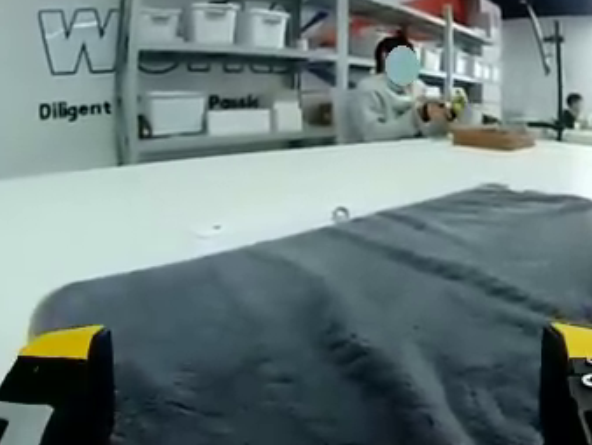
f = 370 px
camera-to-white bench seen at (70, 230) distance = 42 centimeters
the dark grey towel seen at (354, 328) range from camera = 24 centimeters
the point at (333, 212) range from camera = 50 centimeters
viewer distance to the point at (557, 127) = 175 centimeters
the point at (56, 188)-to-point at (193, 132) depth gap = 165 centimeters
distance the point at (533, 2) to the white bench seen at (70, 230) = 635 centimeters
